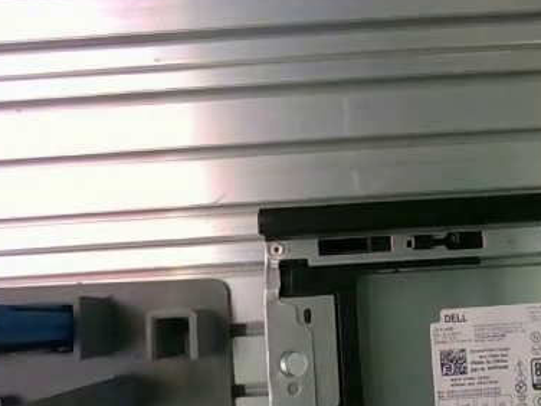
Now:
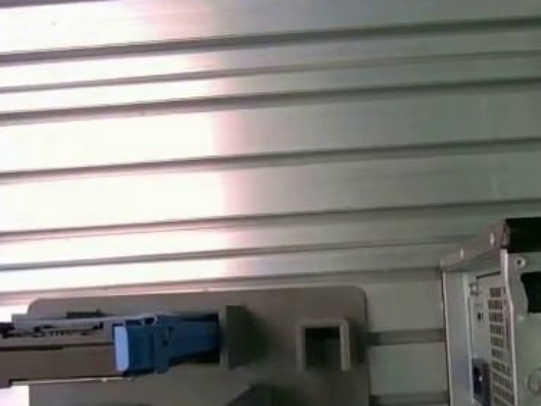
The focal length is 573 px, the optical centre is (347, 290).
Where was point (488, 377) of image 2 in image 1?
hidden
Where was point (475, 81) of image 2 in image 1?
[338, 80]
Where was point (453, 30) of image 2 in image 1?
[318, 31]
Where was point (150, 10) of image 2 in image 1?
[24, 10]
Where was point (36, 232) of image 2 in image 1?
out of view
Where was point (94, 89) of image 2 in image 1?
out of view
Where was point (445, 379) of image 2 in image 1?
hidden
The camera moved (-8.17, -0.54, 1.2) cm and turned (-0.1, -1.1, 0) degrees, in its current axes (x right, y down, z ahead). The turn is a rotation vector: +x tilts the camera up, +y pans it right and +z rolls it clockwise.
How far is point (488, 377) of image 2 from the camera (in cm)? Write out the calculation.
Match in image 1: hidden, so can't triangulate
Depth ~ 30.9 cm
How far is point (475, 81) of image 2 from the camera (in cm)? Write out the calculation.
Match in image 1: (338, 80)
Lens distortion: small
Without the rotation = (338, 80) rotated by (0.1, 1.1, 0) degrees = (349, 79)
Shift in x = 349 - 475 = -126 px
Pixels from centre = 349 - 347 = 2 px
Depth = (focal length * move right - pixels from centre * move ahead) / shift = (573 * (-8.17) - 2 * 1.2) / (-126) = (-4681.41 - 2.4) / (-126) = -4683.81 / (-126) = 37.2 cm
